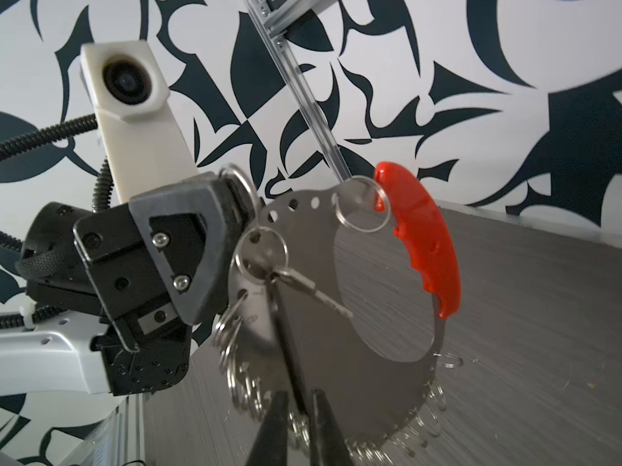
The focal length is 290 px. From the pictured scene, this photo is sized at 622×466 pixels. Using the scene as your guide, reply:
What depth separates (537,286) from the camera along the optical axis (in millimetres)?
383

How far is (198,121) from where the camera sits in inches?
24.51

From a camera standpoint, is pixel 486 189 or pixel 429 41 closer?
pixel 429 41

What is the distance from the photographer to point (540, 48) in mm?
337

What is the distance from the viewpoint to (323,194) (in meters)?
0.109

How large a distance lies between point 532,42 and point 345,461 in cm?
44.3

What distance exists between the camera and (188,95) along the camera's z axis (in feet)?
1.970

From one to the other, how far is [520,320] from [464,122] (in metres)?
0.284

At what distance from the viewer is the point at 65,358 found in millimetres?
220

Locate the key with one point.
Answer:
[311, 288]

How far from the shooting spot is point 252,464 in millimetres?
62

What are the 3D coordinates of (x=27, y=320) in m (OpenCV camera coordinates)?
(-0.239, 0.069, 0.229)

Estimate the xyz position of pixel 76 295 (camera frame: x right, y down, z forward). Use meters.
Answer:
(-0.172, 0.043, 0.202)

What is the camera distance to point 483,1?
13.63 inches

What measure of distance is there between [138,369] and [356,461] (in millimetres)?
200

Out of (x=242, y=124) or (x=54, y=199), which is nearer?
(x=54, y=199)

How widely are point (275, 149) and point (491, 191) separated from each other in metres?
0.478

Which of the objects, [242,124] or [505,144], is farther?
[242,124]
